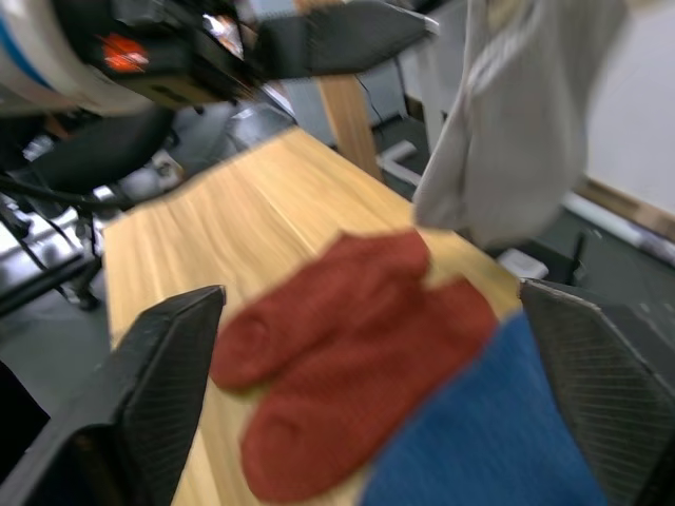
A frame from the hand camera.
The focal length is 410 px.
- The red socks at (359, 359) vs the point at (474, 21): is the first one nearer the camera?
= no
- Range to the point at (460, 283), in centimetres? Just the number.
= 32.1
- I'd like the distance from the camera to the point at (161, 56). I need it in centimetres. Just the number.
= 14.7
